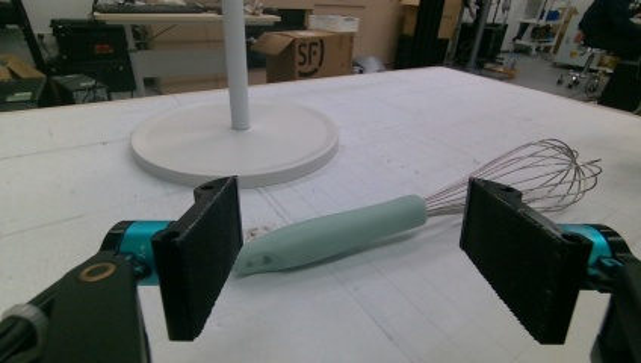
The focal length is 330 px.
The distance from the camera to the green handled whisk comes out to 32.0 cm.
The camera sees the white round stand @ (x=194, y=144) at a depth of 31.6 cm.
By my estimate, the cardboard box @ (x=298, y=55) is 186.4 cm from the camera.
